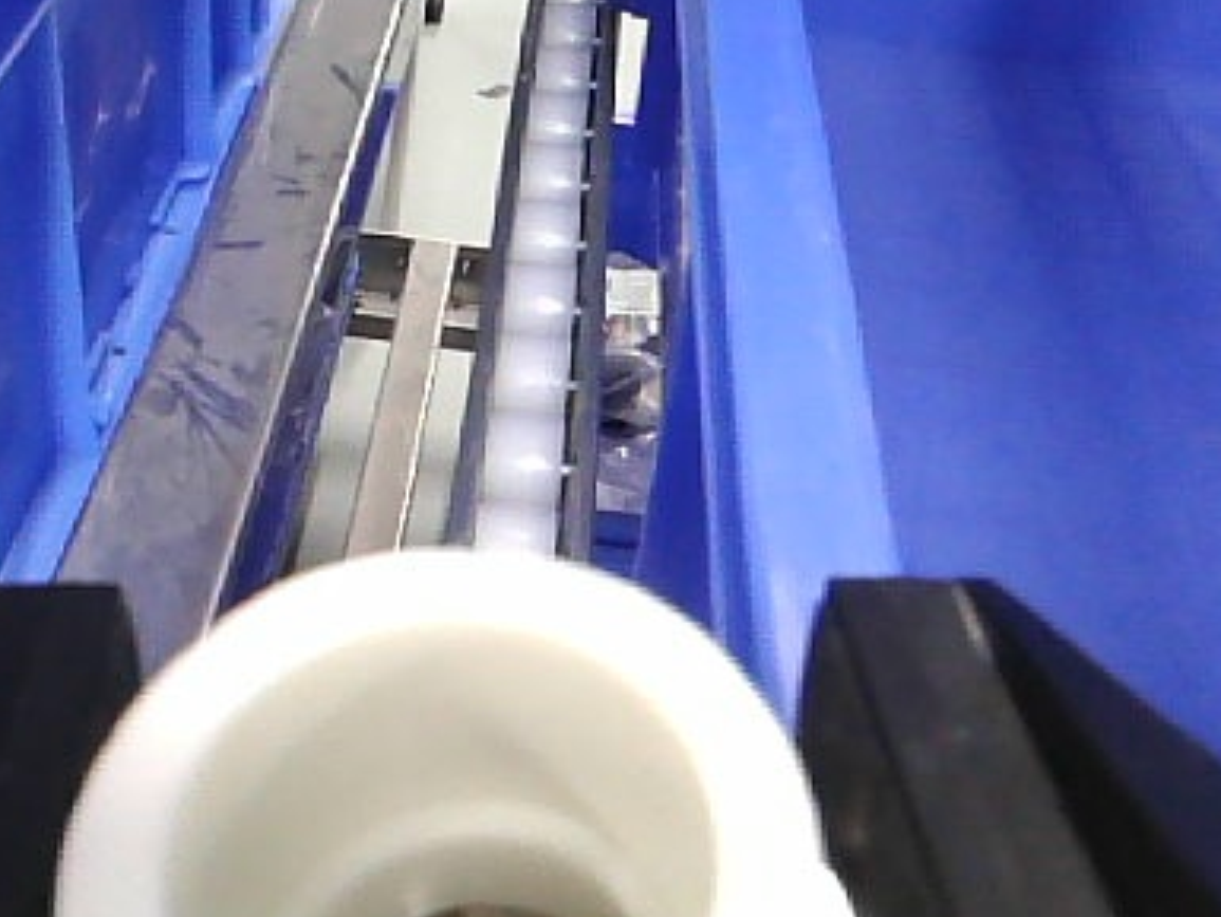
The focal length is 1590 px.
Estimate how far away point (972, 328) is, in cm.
46.8
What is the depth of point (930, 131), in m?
0.546
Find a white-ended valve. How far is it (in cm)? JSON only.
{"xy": [458, 817], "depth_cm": 10.3}
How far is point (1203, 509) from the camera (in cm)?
42.3
